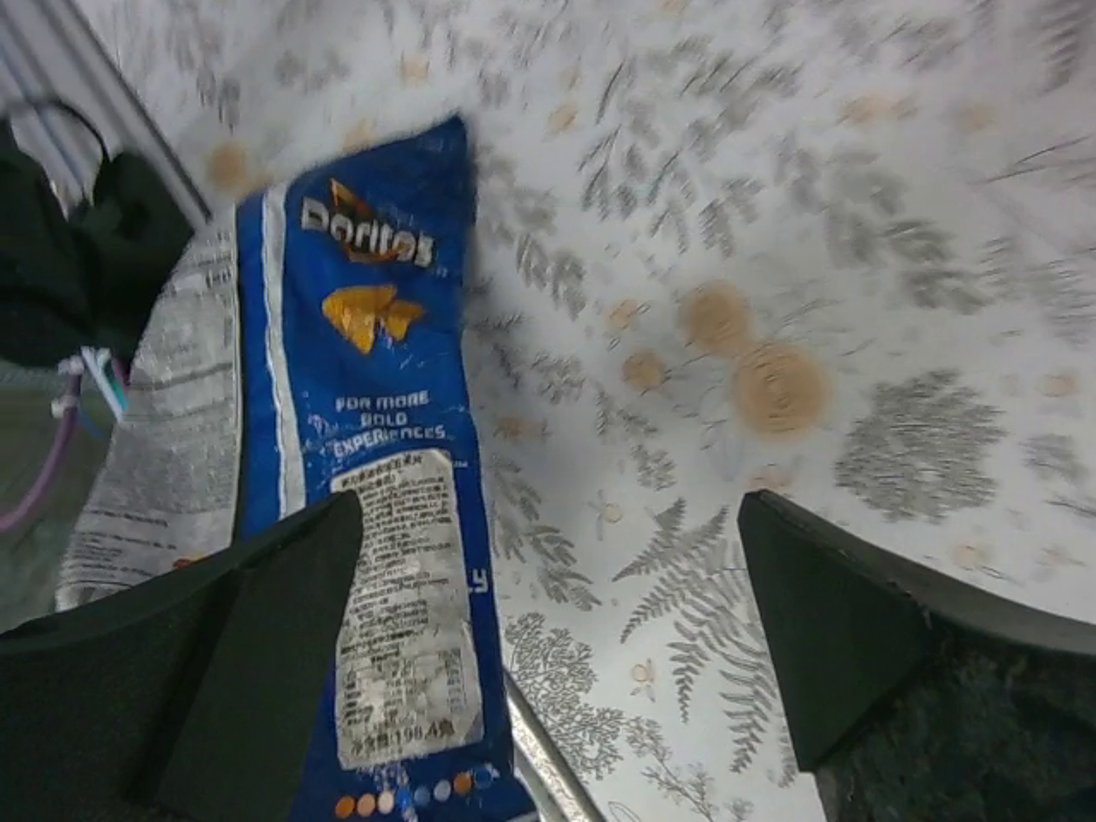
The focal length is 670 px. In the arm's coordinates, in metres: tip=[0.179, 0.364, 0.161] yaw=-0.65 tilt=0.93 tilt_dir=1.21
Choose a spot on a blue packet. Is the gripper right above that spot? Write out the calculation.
Blue packet: at (351, 249)
Spot straight below the gripper: (682, 462)
Error right in the image ~ -0.130 m
Error up in the image ~ 0.092 m
Image right, in the arm's axes = (cos(yaw), sin(yaw)) = (cos(-0.65), sin(-0.65)) = (0.796, -0.605)
Image up, in the arm's axes = (-sin(yaw), cos(yaw)) = (0.605, 0.796)
Move = error right * image right + error up * image up = -0.130 * (0.796, -0.605) + 0.092 * (0.605, 0.796) = (-0.048, 0.152) m
Goal = tip + move = (0.179, 0.364) + (-0.048, 0.152) = (0.131, 0.516) m
Length of the move = sqrt((-0.048)**2 + 0.152**2) = 0.159 m
Lined up (within 0.02 m)? 0.159 >= 0.02, so no
